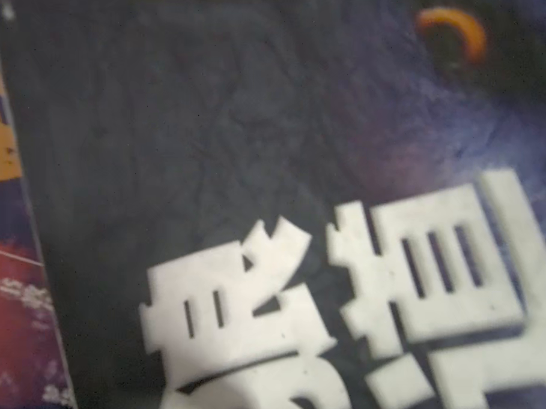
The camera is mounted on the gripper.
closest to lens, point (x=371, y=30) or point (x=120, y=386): point (x=120, y=386)
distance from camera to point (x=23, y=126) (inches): 3.3
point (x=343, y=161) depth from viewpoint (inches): 4.3
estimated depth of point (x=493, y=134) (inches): 4.5
